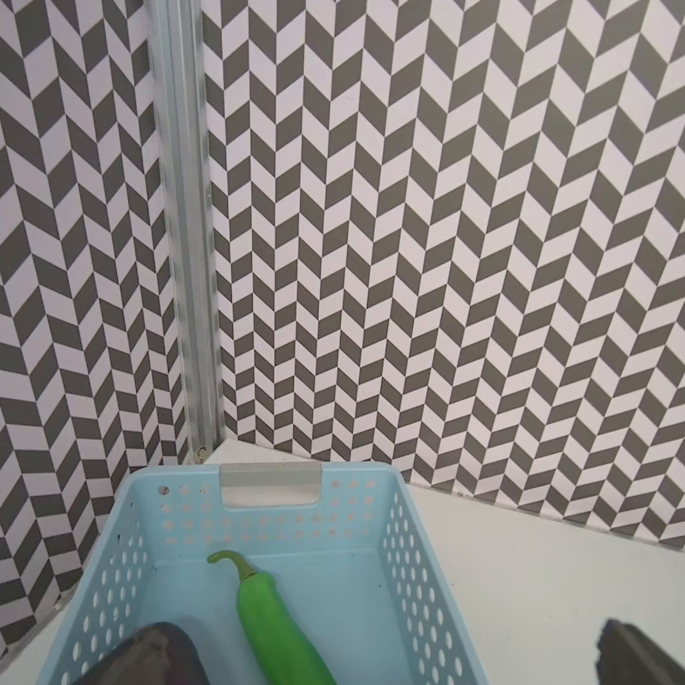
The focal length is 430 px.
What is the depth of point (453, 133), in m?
0.342
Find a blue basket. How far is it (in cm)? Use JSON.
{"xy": [290, 524], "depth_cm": 37.0}
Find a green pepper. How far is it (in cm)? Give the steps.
Location: (290, 642)
Opposite edges: (262, 671), (313, 646)
Span in pixels = √((313 - 262)² + (671 - 646)²) = 57 px
Actual span ≈ 3.6 cm
Depth = focal length · actual span / span in pixels = 430 · 3.6 / 57 = 27.2 cm
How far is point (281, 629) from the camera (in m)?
0.295
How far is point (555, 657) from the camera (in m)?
0.319
